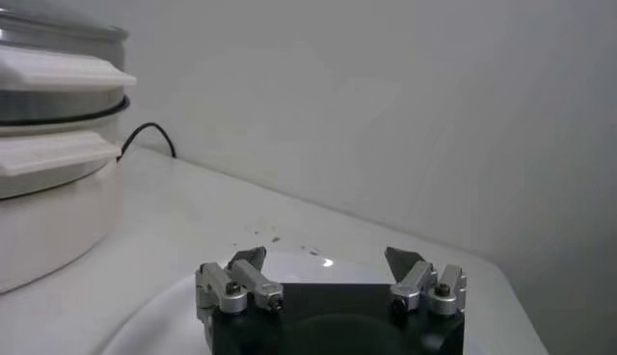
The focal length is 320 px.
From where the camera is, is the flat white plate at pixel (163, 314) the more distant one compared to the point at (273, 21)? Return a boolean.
false
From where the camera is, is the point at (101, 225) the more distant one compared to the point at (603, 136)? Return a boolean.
false
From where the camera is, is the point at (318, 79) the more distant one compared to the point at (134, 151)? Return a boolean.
false
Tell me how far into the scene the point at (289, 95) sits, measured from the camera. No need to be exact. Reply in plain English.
In this image, the depth of the point at (289, 95) is roughly 52 cm.
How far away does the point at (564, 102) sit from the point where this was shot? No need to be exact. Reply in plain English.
From the viewpoint of this photo, the point at (564, 102) is 42 cm away.
